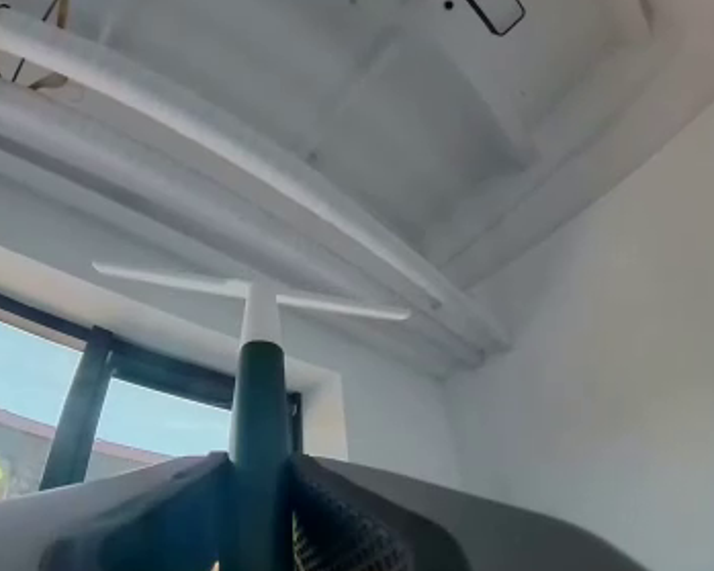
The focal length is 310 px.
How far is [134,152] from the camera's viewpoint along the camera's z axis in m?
0.63

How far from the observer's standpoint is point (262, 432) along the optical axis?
10.2 centimetres

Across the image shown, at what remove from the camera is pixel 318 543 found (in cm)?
8.1

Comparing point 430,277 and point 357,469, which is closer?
point 357,469

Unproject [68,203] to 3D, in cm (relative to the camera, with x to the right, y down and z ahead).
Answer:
(-85.4, -27.8, 66.1)

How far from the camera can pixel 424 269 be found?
1.21 m

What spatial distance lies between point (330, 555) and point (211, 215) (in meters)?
0.90

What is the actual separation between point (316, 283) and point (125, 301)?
0.68 metres

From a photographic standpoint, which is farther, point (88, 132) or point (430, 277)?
point (430, 277)

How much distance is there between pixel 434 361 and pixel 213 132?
1573 millimetres

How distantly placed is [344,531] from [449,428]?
193.0cm

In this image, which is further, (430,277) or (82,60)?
(430,277)

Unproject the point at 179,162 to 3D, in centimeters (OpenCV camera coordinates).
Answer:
(-46.5, -35.1, 72.1)

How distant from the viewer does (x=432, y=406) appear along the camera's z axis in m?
1.72

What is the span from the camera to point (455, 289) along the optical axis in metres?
1.37

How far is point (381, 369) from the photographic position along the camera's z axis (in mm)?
1496

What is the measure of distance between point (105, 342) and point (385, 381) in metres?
1.22

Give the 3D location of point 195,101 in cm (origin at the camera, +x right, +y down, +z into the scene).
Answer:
(-34.5, -44.2, 59.5)

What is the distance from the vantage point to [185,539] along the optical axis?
0.06m

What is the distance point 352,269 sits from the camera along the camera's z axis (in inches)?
45.54

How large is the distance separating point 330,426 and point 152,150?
113.3cm

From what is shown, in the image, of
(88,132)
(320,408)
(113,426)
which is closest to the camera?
(88,132)

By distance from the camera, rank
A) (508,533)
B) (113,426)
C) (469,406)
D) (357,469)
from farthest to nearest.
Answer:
(469,406) → (113,426) → (357,469) → (508,533)
